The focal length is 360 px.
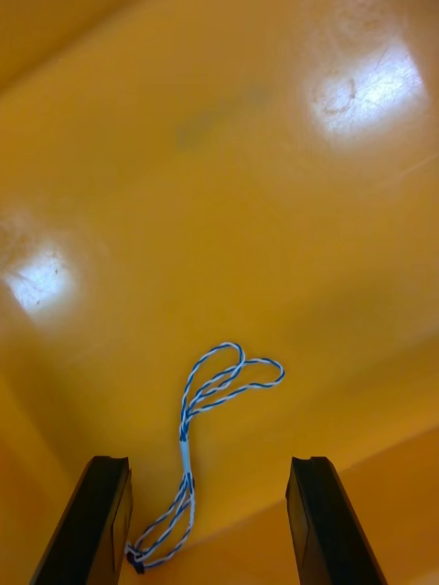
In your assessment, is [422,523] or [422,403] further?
[422,403]

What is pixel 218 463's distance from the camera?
20.6cm

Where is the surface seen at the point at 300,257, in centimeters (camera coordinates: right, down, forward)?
(4.6, -1.8, 18.6)

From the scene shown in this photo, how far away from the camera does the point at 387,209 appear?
18.1 cm

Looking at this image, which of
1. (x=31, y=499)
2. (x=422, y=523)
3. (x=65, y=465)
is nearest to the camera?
(x=422, y=523)

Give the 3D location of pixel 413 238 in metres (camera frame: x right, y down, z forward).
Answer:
(0.103, -0.028, 0.183)

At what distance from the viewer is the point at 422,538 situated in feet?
0.513

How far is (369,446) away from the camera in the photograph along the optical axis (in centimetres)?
20.2

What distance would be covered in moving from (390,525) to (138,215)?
0.193 metres

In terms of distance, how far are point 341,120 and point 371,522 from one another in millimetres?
196

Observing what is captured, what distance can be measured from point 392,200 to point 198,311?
0.113 m

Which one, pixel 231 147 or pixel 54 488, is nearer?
pixel 231 147

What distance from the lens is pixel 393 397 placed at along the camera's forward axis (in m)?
0.197

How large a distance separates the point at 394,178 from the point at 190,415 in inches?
6.39

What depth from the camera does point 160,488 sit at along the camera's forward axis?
210 mm

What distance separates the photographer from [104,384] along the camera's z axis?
7.88 inches

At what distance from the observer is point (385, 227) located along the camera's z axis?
0.182 meters

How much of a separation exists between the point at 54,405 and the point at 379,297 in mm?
187

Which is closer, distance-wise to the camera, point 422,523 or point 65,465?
point 422,523

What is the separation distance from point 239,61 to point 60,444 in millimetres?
225

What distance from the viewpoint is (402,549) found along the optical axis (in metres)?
0.156

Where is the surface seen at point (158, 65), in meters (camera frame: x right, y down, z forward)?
(-0.026, -0.110, 0.173)

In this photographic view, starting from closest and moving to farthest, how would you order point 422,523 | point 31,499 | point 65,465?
point 422,523 < point 31,499 < point 65,465
